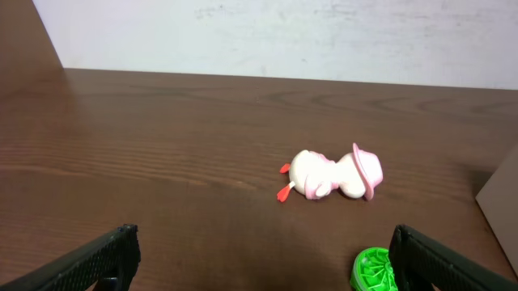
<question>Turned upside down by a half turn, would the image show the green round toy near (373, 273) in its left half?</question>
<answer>yes</answer>
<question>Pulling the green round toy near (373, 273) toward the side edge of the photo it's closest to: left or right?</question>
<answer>right</answer>
